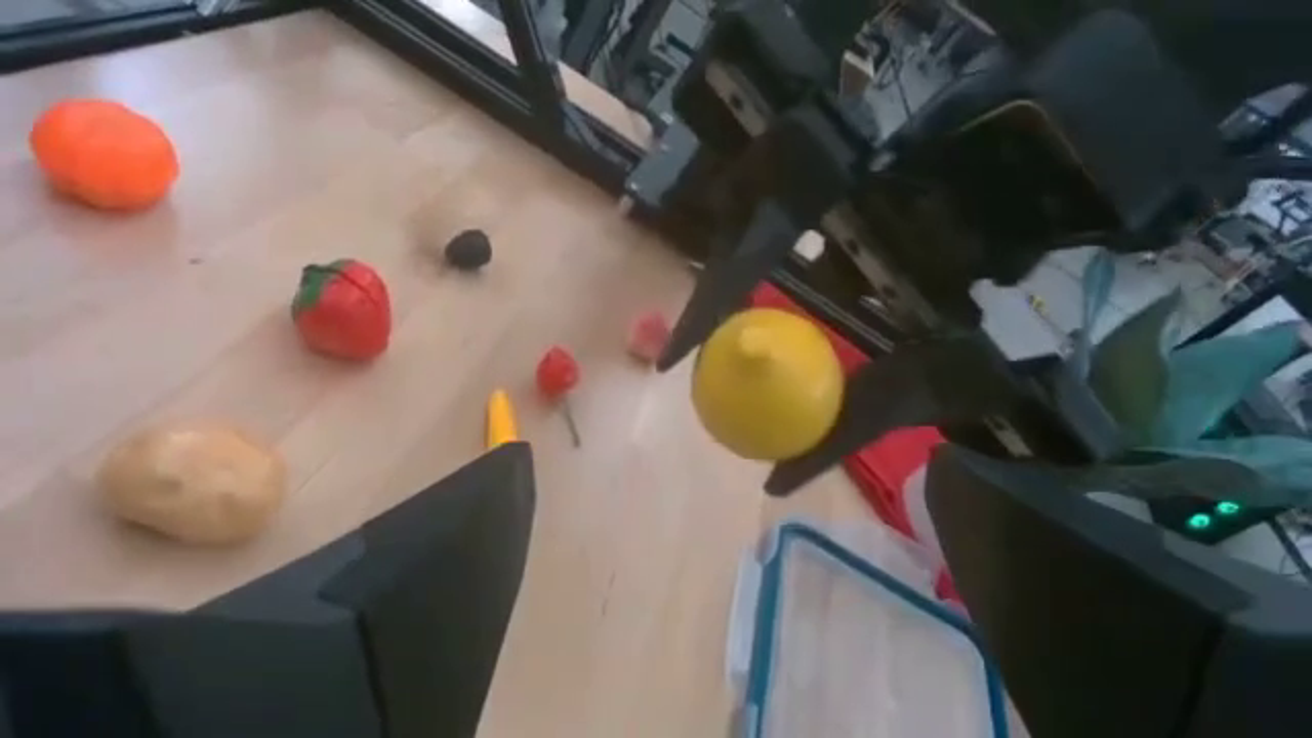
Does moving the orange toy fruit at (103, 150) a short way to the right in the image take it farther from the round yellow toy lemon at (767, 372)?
no

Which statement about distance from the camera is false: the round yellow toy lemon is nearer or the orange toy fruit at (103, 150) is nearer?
the orange toy fruit is nearer

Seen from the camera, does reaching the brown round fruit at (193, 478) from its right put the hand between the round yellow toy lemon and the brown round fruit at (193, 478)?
yes

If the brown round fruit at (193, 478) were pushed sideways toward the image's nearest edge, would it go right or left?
left

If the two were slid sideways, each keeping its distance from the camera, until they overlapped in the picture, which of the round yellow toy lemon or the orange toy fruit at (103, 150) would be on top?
the round yellow toy lemon

